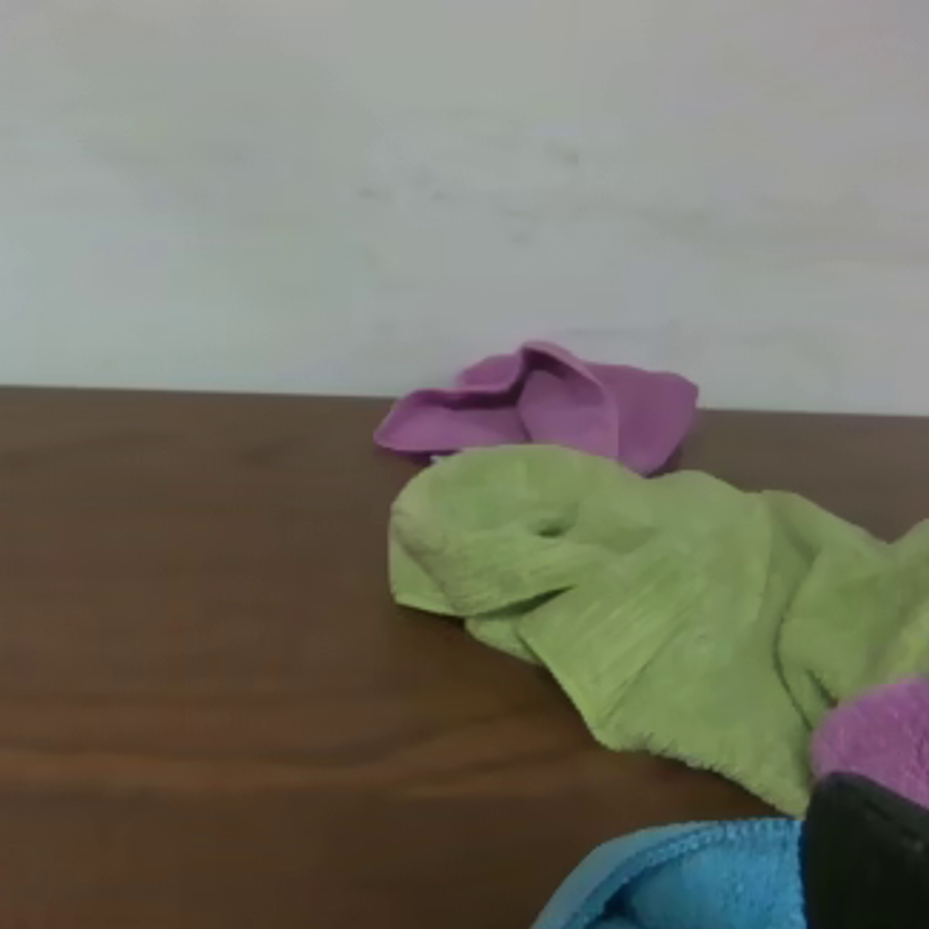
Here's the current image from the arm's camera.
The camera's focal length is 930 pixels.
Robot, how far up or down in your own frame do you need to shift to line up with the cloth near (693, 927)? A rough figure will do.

Down by 109 millimeters.

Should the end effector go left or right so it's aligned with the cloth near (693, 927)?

Right.

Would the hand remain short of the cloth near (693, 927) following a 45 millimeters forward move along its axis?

Yep.

